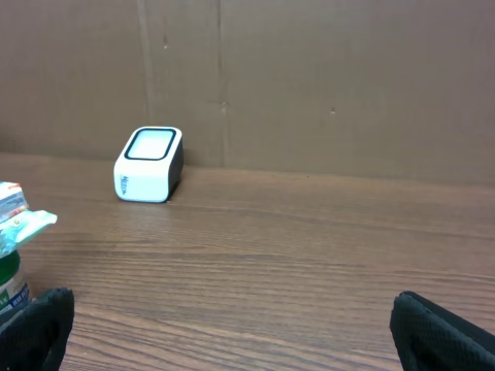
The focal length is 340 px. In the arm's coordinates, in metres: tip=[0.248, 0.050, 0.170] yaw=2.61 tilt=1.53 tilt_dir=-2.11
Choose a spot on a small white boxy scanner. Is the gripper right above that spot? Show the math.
Small white boxy scanner: pixel (150, 161)
Going straight down, the gripper lands: below the picture
Error right in the picture ≈ -0.133 m
Error up in the picture ≈ 0.411 m
Picture right, in the arm's axes = (cos(yaw), sin(yaw)) = (cos(2.61), sin(2.61)) = (-0.862, 0.507)
Picture up, in the arm's axes = (-sin(yaw), cos(yaw)) = (-0.507, -0.862)
Move = error right × picture right + error up × picture up = -0.133 × (-0.862, 0.507) + 0.411 × (-0.507, -0.862) = (-0.094, -0.422) m
New position = tip + move = (0.248, 0.050) + (-0.094, -0.422) = (0.154, -0.372) m
Length of the move = √((-0.094)² + (-0.422)²) = 0.432 m
Lined up (within 0.02 m)? 0.432 ≥ 0.02, so no
